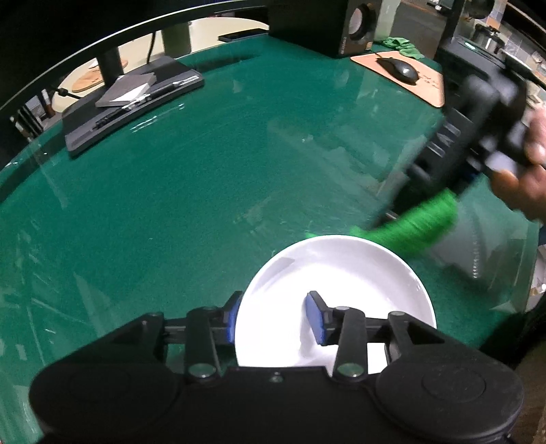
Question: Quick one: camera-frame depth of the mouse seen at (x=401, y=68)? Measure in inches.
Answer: 14.2 in

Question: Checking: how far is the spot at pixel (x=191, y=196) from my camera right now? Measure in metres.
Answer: 0.216 m

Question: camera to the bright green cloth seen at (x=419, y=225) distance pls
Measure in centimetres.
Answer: 13.5 cm

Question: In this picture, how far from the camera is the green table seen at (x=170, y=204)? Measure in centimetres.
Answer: 21.1 cm

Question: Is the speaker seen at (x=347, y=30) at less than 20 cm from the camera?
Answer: nope

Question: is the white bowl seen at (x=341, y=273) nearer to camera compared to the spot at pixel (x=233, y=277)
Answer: yep

